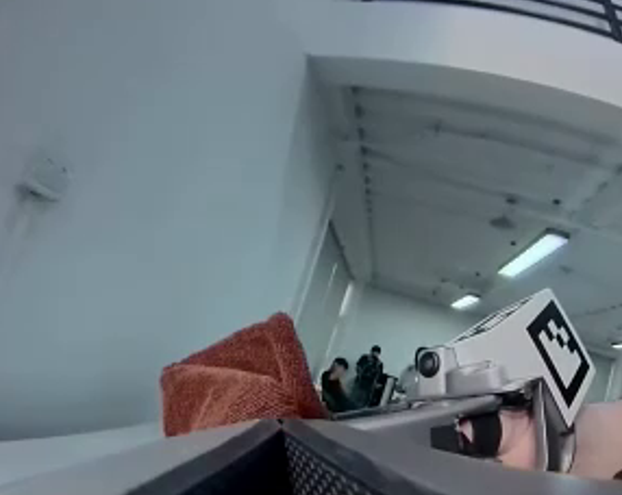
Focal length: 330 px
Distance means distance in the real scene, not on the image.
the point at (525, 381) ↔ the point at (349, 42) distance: 67.8 inches
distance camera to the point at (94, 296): 26.1 inches
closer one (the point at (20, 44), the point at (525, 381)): the point at (525, 381)
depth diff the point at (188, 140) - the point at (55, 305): 12.2 inches
